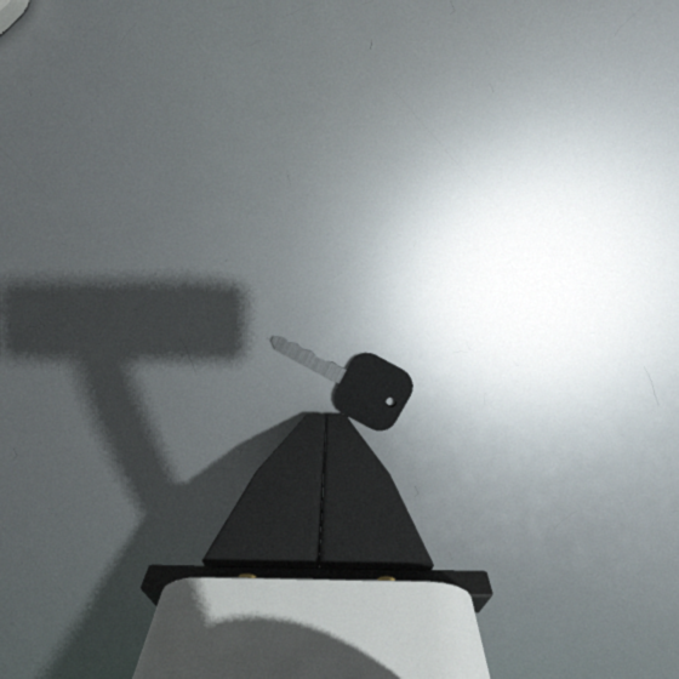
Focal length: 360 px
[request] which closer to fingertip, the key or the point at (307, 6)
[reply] key
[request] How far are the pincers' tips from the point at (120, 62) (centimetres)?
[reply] 16.0
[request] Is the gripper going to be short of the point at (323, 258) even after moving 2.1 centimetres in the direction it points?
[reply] yes
